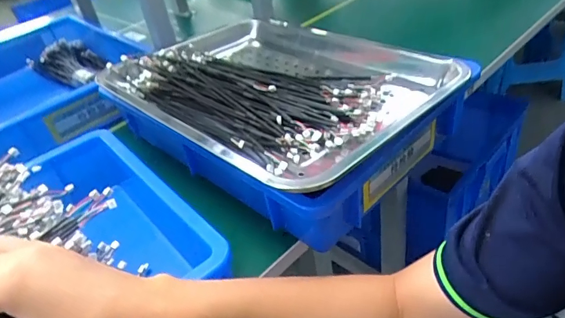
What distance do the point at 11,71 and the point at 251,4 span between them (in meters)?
0.554

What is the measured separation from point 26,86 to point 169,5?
0.460 m

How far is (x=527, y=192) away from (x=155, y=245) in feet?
1.170

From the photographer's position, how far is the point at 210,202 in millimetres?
502

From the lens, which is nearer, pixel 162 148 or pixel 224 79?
pixel 224 79

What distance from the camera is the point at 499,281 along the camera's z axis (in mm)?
264

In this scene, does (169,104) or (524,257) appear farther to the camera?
(169,104)

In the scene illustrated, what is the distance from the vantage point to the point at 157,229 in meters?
0.462

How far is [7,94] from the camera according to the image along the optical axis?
0.847 meters

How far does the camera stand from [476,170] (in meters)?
0.909

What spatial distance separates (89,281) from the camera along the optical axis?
0.245m

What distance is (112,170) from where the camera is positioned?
507mm

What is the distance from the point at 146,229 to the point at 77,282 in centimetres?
23.4

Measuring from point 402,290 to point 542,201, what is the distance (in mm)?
124

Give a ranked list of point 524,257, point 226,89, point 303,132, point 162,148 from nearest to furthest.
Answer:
point 524,257 → point 303,132 → point 226,89 → point 162,148

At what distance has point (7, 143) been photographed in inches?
23.00

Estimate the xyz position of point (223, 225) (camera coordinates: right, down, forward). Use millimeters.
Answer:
(-67, 76, 484)

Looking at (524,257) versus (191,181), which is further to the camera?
(191,181)

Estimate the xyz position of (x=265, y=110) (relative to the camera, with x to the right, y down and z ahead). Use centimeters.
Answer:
(-1.8, -5.1, 43.8)

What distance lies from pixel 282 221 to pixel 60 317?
0.212m

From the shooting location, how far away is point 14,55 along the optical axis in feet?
3.002

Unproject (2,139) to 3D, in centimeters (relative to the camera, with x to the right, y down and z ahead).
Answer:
(-38.6, -2.7, 57.9)

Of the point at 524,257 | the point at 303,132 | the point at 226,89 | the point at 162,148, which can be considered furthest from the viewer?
the point at 162,148
